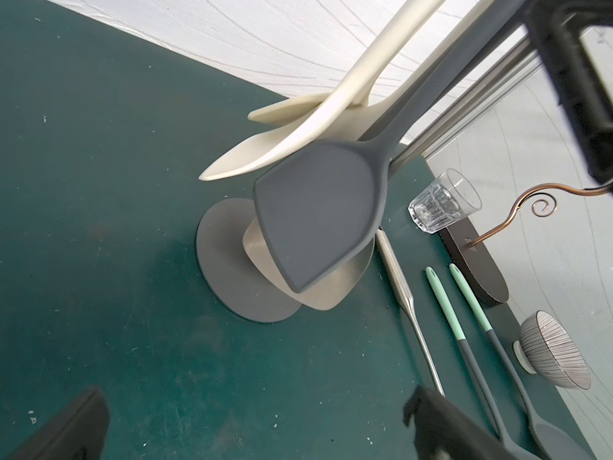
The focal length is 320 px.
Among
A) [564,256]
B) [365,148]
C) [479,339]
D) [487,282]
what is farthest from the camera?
[564,256]

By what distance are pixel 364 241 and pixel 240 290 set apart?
0.491 feet

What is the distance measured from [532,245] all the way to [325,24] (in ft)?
1.832

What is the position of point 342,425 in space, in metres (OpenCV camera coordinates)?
(0.030, 0.169, 0.308)

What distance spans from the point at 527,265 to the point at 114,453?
2.477 ft

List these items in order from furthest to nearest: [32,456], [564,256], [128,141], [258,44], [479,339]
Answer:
[564,256]
[479,339]
[258,44]
[128,141]
[32,456]

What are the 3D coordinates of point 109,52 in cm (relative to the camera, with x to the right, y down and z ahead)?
(-23.7, -20.0, 35.0)

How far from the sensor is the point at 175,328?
249 mm

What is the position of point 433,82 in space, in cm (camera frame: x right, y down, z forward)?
(6.5, -7.3, 18.0)

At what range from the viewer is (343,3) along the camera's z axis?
0.490 m

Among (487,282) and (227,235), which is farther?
(487,282)

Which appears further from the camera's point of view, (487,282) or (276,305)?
(487,282)

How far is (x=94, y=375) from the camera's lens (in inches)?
7.85

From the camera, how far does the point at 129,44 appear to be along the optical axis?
37.8 cm

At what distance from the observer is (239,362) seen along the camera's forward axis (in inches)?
10.69

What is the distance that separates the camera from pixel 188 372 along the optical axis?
0.787 ft

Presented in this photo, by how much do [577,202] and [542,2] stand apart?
0.634 metres

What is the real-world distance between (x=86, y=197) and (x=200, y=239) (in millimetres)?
105

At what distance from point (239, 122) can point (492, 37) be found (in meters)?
0.338

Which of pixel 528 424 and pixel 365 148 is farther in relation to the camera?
pixel 528 424

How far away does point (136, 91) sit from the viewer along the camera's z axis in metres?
0.348

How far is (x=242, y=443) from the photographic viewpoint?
0.242 meters

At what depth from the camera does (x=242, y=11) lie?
0.440m
